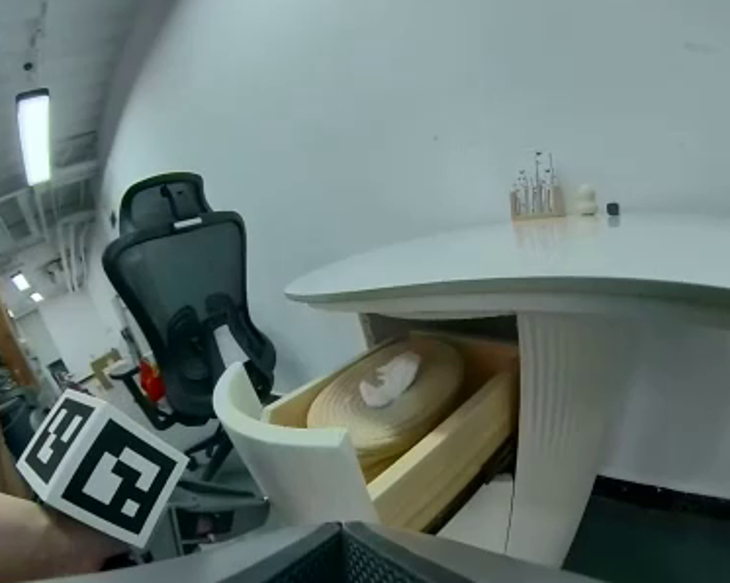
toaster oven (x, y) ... Toaster oven not visible
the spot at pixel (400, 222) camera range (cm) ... 80.7
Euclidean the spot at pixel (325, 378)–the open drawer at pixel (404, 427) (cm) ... 14.5
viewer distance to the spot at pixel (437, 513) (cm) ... 21.7
